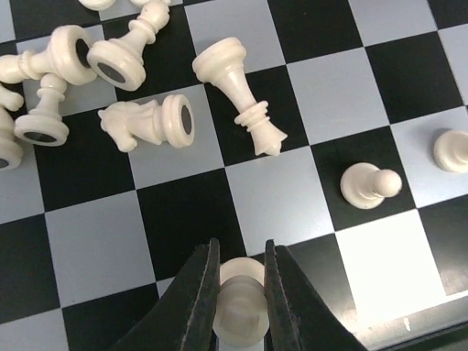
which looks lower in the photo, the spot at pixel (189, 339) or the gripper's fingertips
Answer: the spot at pixel (189, 339)
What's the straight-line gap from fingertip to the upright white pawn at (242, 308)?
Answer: 0.5 inches
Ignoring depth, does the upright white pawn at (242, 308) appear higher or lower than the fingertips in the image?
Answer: lower
